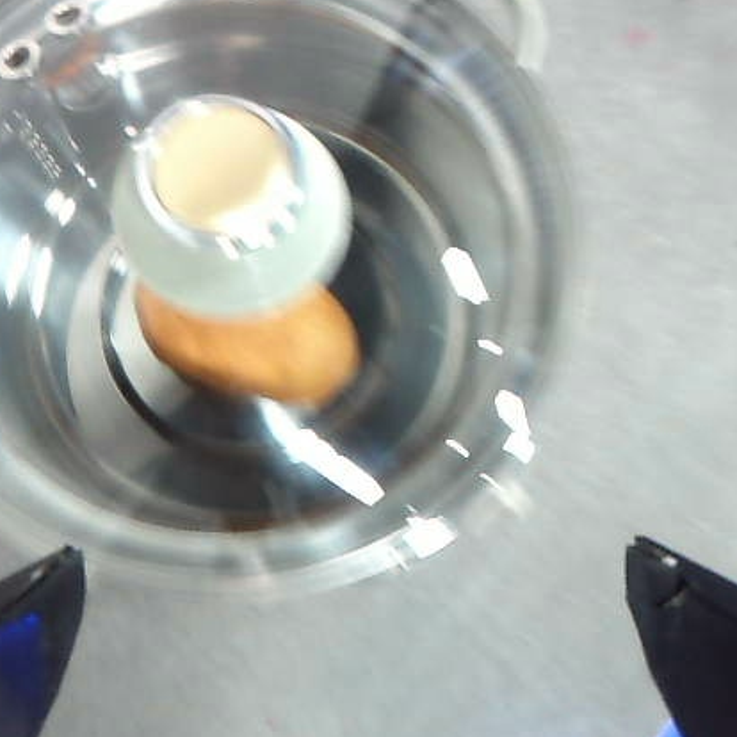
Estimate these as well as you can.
- Sideways adjustment for the knob seen at 232,198? I need it in cm.
- 3.5 centimeters to the left, roughly.
- What depth does the camera see the knob seen at 232,198 at? I need it in cm.
- It's roughly 22.5 centimeters from the lens.
- In the wrist image, what vertical offset does the knob seen at 232,198 have from the end effector's pointing axis? I need it in cm.
- 4.7 centimeters up relative to the gripper axis.
